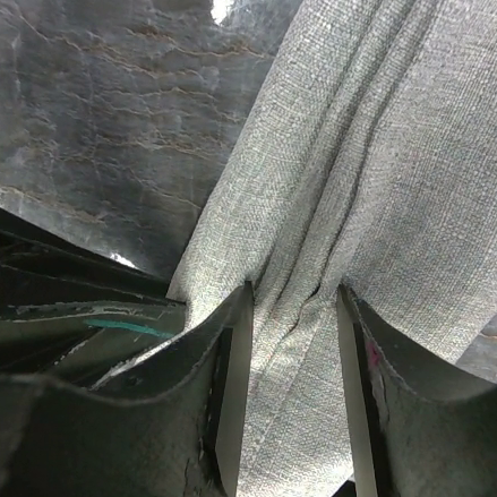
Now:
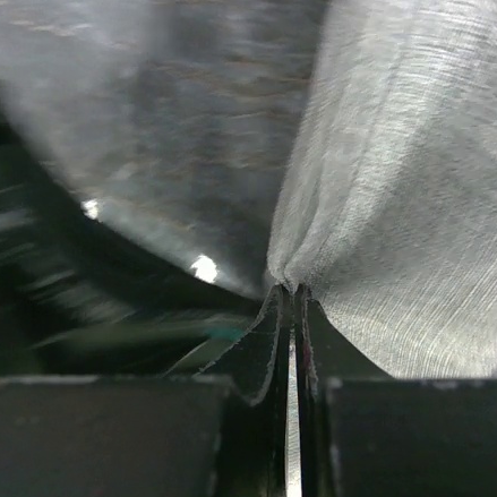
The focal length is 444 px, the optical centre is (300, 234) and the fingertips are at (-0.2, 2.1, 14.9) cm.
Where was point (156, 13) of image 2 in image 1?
out of view
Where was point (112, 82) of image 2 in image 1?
out of view
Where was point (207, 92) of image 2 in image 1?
[113, 67]
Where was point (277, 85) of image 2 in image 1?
[191, 60]
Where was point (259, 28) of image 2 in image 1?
out of view
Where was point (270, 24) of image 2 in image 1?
out of view
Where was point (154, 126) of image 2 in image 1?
[51, 104]
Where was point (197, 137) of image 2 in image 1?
[104, 117]
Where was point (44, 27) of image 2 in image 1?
out of view
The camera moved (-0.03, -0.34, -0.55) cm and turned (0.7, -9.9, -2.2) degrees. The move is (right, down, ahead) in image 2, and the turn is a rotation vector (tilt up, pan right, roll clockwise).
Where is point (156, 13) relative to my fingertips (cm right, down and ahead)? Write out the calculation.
In image 1: out of view, so can't triangulate
Estimated depth ≈ 13.7 cm
Right of the camera = (x - centre x) · depth / focal length = (156 - 300) · 13.7 / 444 = -4.4 cm
Down from the camera = (y - centre y) · depth / focal length = (13 - 234) · 13.7 / 444 = -6.8 cm
Offset = (right, down, depth) - fingertips = (-4.4, -6.8, 13.7) - (-0.2, 2.1, 14.9) = (-4.2, -8.9, -1.2) cm
Between the fingers? no
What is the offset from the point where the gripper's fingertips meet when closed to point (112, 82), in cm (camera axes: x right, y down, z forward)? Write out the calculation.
In image 1: out of view, so can't triangulate
Estimated depth ≈ 15.3 cm
Right of the camera = (x - centre x) · depth / focal length = (112 - 300) · 15.3 / 444 = -6.5 cm
Down from the camera = (y - centre y) · depth / focal length = (82 - 234) · 15.3 / 444 = -5.2 cm
Offset = (right, down, depth) - fingertips = (-6.5, -5.2, 15.3) - (-0.2, 2.1, 14.9) = (-6.3, -7.3, 0.4) cm
Between the fingers? no
